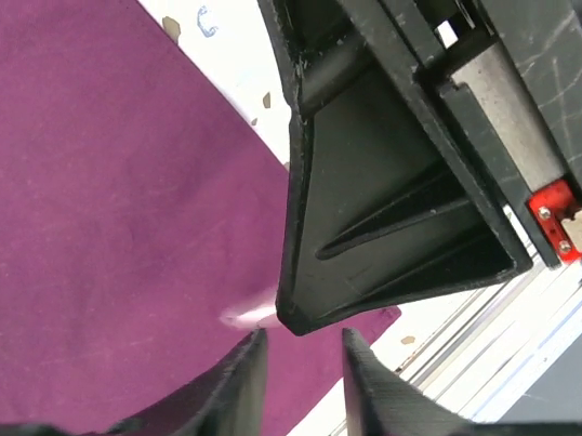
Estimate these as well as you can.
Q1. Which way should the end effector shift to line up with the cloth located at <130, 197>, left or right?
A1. left

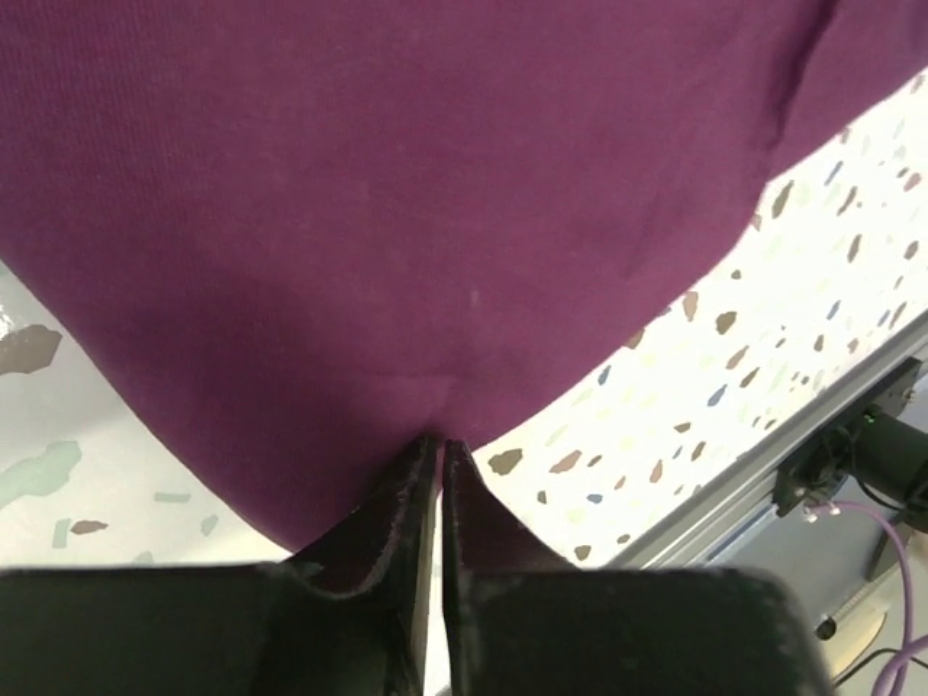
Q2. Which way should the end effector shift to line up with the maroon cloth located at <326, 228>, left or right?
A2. left

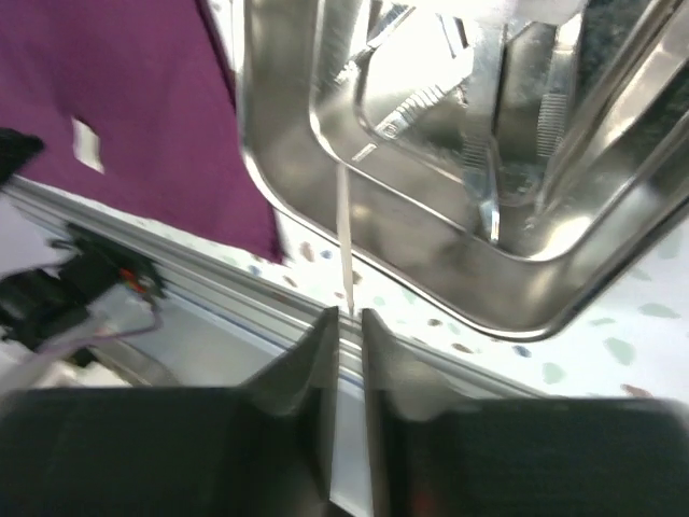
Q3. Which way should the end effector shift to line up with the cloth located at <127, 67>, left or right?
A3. left

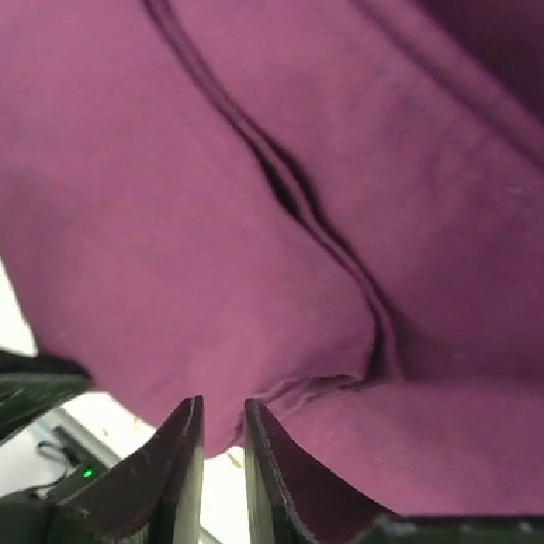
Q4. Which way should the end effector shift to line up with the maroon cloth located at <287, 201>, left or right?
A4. right

